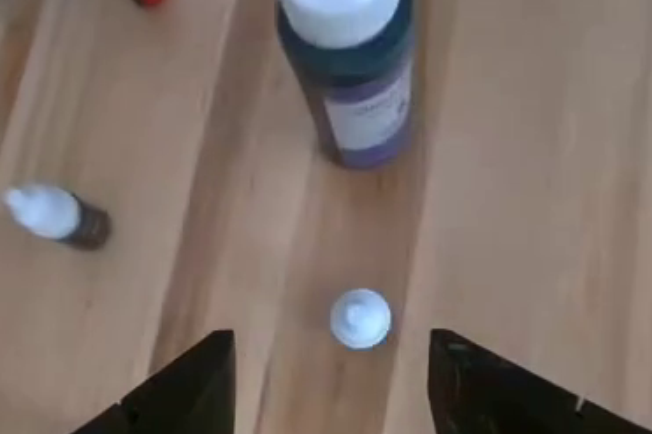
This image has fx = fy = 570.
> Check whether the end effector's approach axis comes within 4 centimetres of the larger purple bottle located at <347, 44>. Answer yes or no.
No.
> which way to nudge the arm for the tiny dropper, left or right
Left.
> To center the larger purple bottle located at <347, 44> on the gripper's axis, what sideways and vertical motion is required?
Right 0.4 centimetres / up 5.5 centimetres.
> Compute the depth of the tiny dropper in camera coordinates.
~19.3 centimetres.
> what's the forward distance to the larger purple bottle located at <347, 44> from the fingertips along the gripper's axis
~4.2 centimetres.
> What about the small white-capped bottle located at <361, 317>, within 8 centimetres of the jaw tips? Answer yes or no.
Yes.
